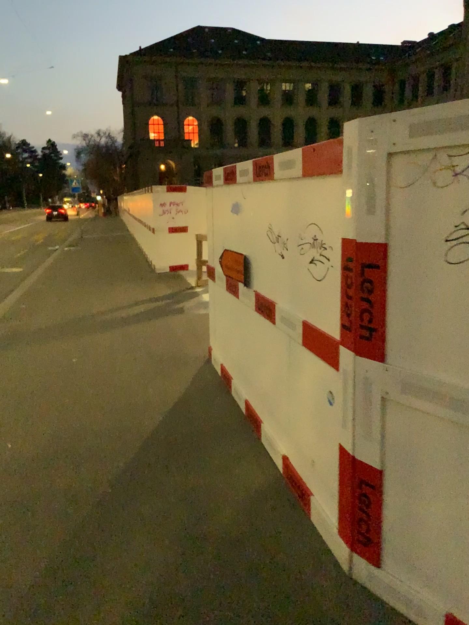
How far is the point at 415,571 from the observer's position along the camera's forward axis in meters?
2.24

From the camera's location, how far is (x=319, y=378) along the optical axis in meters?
2.79

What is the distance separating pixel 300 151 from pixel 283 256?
0.74 meters

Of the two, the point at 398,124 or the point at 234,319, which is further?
the point at 234,319

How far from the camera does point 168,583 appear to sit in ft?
8.30

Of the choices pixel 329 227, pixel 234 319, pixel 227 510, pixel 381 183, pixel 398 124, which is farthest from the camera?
pixel 234 319

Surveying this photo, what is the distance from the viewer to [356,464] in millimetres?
2408

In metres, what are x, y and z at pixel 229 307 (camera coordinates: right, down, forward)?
(-0.03, 0.02, 4.72)

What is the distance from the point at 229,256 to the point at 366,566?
9.20 ft

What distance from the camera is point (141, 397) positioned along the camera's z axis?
4824mm

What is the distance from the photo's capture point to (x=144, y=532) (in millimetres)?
2922

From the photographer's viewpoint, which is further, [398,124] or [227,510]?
[227,510]

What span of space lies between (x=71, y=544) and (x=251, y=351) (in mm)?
1898

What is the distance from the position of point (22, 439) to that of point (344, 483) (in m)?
2.70

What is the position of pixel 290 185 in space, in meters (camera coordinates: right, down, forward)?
(0.33, -0.70, 3.05)

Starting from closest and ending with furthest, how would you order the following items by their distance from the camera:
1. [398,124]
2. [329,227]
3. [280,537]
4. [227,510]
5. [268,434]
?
[398,124]
[329,227]
[280,537]
[227,510]
[268,434]

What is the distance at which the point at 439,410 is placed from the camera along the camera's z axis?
6.60 ft

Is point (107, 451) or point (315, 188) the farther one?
point (107, 451)

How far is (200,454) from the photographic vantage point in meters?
3.79

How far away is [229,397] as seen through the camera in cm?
476

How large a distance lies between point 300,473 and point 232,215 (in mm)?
2249

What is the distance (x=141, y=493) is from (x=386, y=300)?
2049mm

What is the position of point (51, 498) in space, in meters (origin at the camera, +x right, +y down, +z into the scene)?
(-1.14, 1.21, 3.28)
